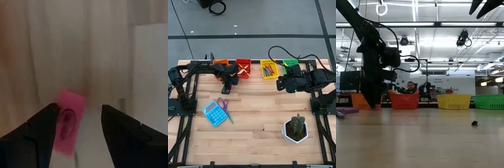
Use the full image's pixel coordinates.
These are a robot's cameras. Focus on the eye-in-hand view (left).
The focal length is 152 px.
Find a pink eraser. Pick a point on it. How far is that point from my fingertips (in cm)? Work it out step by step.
Where the fingertips would meet: pixel (81, 111), depth: about 11.0 cm
Pink eraser: pixel (67, 122), depth: about 10.5 cm
Ahead = object depth - fingertip depth = 10.5 - 11.0 = -0.5 cm
Right of the fingertips: about -1.0 cm
Down from the fingertips: about 0.7 cm
Distance = sqrt(ahead^2 + right^2 + down^2) = sqrt((-0.5)^2 + (-1.0)^2 + 0.7^2) = 1.3 cm
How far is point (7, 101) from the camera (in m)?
0.108
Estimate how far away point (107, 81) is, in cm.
10.8
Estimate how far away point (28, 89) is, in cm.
10.7
